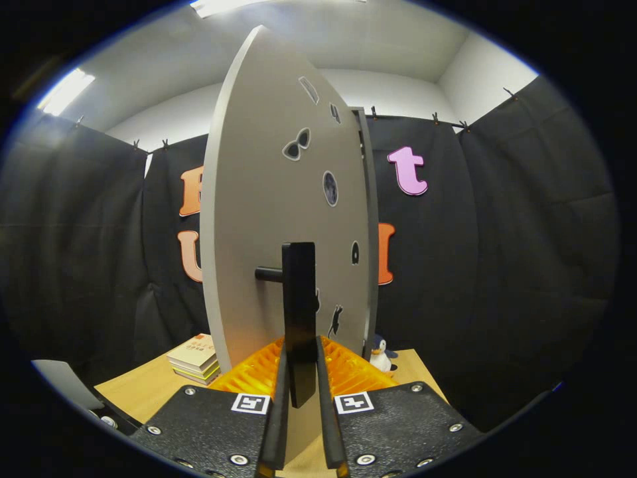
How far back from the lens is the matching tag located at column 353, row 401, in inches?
2.2
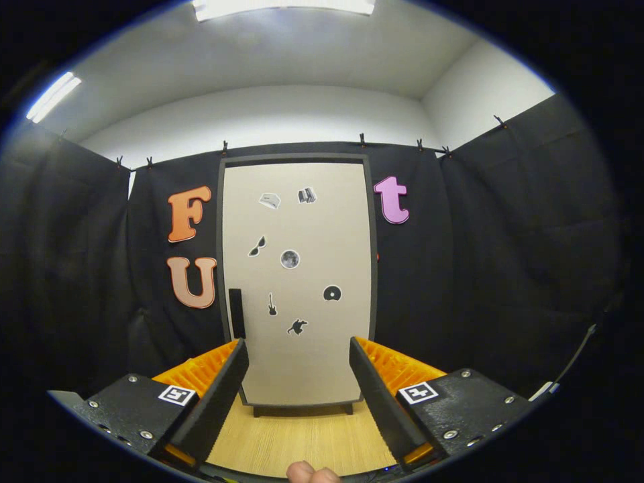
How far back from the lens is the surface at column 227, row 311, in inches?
17.8
